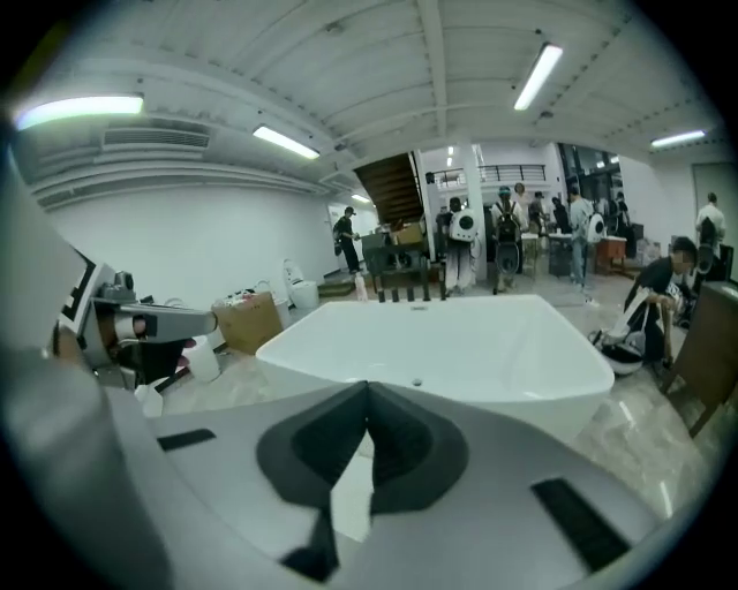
Q1. For this photo, is the bathtub at x=462, y=340 or pixel x=362, y=133 closer to the camera?
1) pixel x=362, y=133 2) the bathtub at x=462, y=340
A1. 2

Q2. Please tell me the depth of pixel x=211, y=326 as seen from the camera.
1) 88 centimeters 2) 41 centimeters 3) 188 centimeters 4) 19 centimeters
A2. 3

Q3. Please give distance of pixel x=311, y=212 from the bathtub at x=462, y=340.
1) 954 centimeters 2) 203 centimeters 3) 440 centimeters 4) 93 centimeters
A3. 3

Q4. Pixel x=263, y=337 vs pixel x=414, y=168: is the first one farther from the camera?
1) No 2) Yes
A4. 1

Q5. camera to pixel x=331, y=221 distance pls
1) 471 centimeters 2) 227 centimeters
A5. 1

Q6. Pixel x=362, y=133 to pixel x=414, y=168, how far?
1) 41 centimeters 2) 165 centimeters 3) 83 centimeters
A6. 2

Q7. which one closer to camera, pixel x=226, y=228 or pixel x=311, y=212?
1) pixel x=226, y=228 2) pixel x=311, y=212
A7. 1

